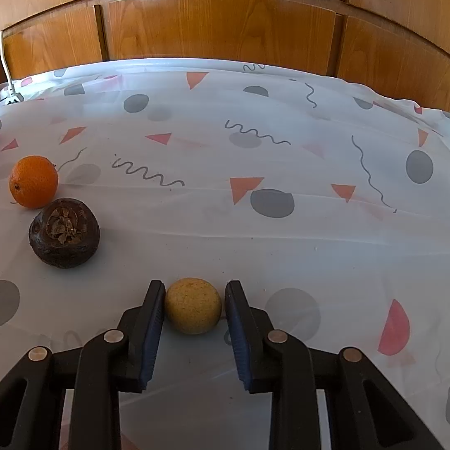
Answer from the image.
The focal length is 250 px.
<question>An arm moving in from the image's right side grabs the first object it reaches horizontally. Which is it, the pale yellow ball-shaped fruit at (193, 306) or the dark brown fruit at (64, 238)?</question>
<answer>The pale yellow ball-shaped fruit.</answer>
<question>In the camera's image, would moving the dark brown fruit at (64, 238) straight to the left head it toward the pale yellow ball-shaped fruit at (193, 306)?</question>
<answer>No.</answer>
